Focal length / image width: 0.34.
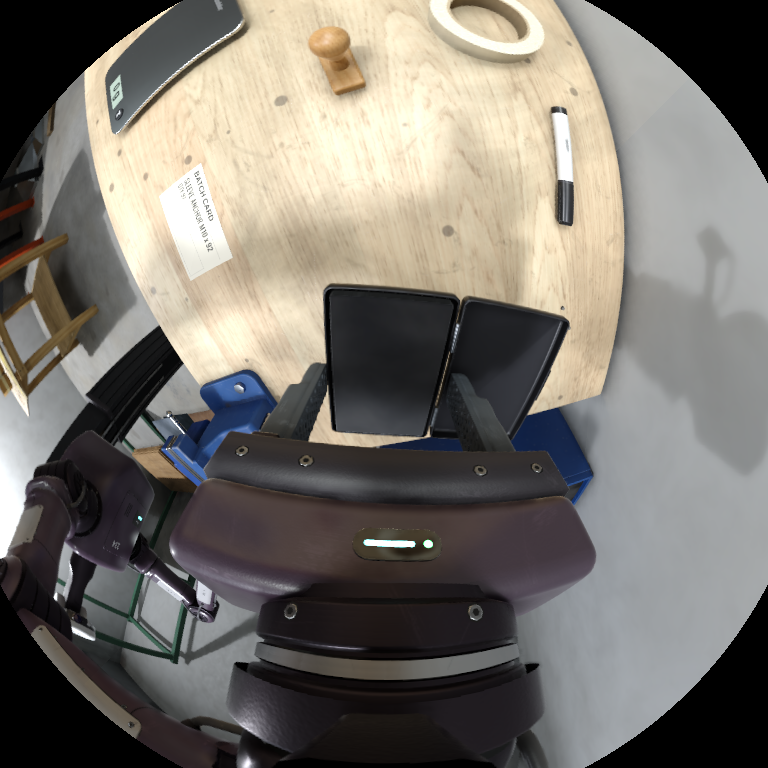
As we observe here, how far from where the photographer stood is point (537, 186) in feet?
0.581

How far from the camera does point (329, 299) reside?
0.443 ft

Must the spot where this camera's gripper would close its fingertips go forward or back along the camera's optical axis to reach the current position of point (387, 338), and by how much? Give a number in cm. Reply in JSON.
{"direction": "back", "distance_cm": 2.3}

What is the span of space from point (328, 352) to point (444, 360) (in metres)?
0.069

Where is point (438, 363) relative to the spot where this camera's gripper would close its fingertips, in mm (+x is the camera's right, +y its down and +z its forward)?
(29, -11, -14)

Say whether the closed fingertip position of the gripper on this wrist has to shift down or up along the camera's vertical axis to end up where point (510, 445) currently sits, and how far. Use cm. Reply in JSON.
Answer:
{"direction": "down", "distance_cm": 2.7}

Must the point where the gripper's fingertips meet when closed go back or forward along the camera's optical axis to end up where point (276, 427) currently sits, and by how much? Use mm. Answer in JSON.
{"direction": "back", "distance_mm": 65}

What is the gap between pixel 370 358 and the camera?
0.488ft

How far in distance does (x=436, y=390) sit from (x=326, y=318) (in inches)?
3.26

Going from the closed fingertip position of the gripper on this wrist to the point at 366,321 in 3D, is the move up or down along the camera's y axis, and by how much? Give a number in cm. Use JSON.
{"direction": "up", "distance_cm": 3.1}

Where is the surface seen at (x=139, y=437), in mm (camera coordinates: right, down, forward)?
(-2952, 646, 2123)

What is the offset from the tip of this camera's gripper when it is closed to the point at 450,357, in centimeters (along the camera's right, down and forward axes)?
(3.7, -1.4, -1.2)

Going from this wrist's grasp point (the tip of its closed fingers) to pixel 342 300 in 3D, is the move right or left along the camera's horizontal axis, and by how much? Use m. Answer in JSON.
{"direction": "left", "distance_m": 0.024}

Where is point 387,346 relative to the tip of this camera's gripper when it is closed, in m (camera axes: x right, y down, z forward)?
(-0.001, -0.019, -0.020)

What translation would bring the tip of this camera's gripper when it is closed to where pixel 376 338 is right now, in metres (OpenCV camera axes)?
(-0.007, -0.023, -0.023)

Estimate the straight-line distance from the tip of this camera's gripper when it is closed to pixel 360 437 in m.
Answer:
0.265

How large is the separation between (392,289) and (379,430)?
102 mm

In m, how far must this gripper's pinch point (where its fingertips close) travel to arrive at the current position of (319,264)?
0.163

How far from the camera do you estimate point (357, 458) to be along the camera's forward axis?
7.2 centimetres

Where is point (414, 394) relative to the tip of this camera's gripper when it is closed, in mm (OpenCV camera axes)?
(17, 8, 1)
